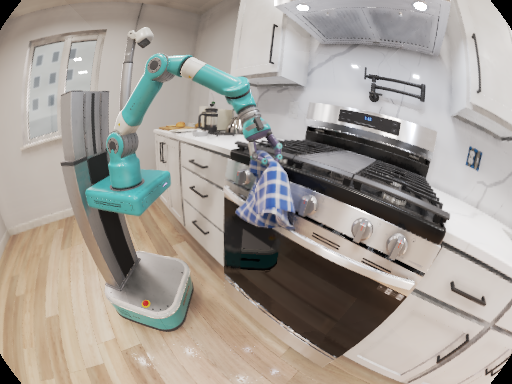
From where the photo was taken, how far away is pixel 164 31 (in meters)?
1.460

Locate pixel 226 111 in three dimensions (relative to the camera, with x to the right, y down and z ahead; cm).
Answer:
(-24.2, -66.1, 138.7)

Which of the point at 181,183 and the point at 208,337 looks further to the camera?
the point at 181,183

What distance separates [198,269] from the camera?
123.4 cm

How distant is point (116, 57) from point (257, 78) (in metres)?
1.813

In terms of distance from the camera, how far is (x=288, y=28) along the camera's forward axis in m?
0.749

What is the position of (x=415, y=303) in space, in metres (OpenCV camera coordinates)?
(0.488, 0.341, 0.329)

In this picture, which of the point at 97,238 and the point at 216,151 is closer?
the point at 97,238

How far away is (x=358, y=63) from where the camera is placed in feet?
2.526

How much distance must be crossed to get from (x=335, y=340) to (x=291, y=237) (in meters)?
0.505

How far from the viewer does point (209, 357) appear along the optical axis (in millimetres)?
646

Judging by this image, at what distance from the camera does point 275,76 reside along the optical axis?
892 mm

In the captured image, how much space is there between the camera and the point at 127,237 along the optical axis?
0.805 m

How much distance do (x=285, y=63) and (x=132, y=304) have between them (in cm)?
151.3

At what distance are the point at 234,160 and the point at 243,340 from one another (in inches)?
37.10

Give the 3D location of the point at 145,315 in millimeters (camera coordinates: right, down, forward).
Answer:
(-525, 586, 615)

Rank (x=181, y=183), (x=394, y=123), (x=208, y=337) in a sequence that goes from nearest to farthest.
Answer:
(x=394, y=123) → (x=208, y=337) → (x=181, y=183)

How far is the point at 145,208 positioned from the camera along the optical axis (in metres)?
0.559

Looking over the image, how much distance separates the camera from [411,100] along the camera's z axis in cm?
63.3

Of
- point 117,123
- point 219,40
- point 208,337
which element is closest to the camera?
point 117,123

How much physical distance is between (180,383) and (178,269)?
2.162 feet

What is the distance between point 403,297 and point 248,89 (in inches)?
27.68

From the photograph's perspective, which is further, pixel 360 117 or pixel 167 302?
pixel 360 117
